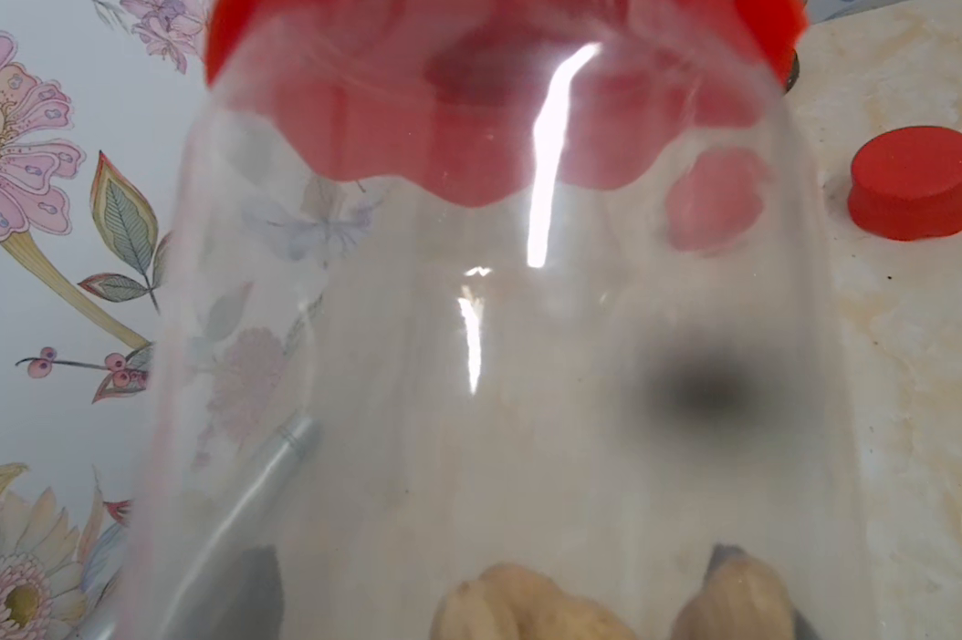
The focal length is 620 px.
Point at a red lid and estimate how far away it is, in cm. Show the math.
Location: (920, 192)
Opposite edges: (909, 126), (923, 238)
Size in pixels = √((923 − 909)² + (238 − 126)²) = 113 px
Actual size ≈ 7.0 cm
Distance = focal length × actual size / size in pixels = 620 × 7.0 / 113 = 38.4 cm
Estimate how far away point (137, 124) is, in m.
0.471
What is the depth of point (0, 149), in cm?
39.6
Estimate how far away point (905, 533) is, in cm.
26.7
